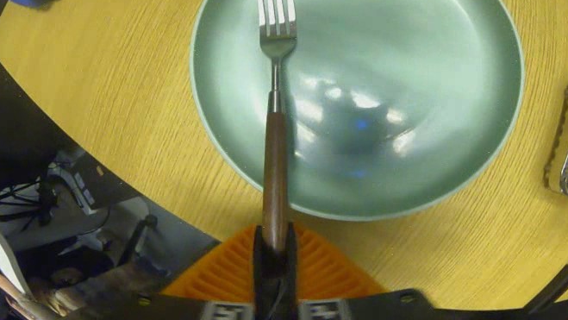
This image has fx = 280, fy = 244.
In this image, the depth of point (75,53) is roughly 8 in.
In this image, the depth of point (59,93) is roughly 8 in.
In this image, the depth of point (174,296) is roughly 3 in.
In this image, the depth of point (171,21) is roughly 7 in.
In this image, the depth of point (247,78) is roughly 7 in.
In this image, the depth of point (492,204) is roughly 6 in.
